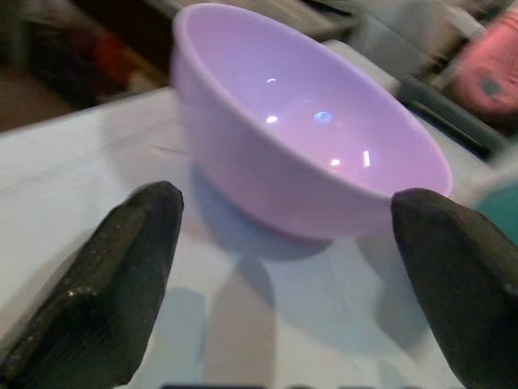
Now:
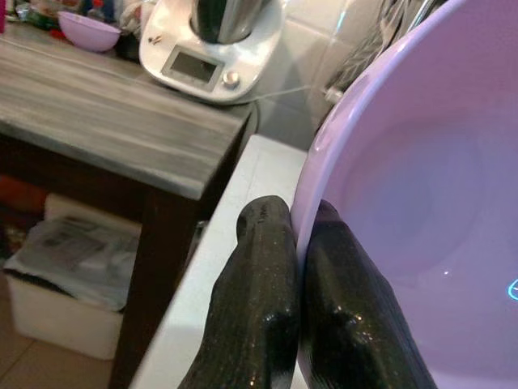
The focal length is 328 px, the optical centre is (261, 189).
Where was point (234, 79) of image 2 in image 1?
out of view
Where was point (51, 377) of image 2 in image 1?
hidden
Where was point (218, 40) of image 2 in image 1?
out of view
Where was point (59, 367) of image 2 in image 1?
hidden
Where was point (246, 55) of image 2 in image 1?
out of view
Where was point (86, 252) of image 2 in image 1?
hidden
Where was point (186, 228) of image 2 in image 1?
hidden
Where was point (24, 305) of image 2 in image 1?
hidden
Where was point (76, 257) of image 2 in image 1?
hidden
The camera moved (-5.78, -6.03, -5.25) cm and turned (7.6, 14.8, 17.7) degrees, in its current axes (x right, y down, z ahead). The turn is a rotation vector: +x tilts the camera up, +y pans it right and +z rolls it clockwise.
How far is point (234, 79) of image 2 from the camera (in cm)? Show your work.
In image 1: out of view, so can't triangulate
Estimated depth ≈ 71.6 cm
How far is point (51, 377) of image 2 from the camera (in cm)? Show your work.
In image 1: hidden, so can't triangulate
Estimated depth ≈ 79.3 cm
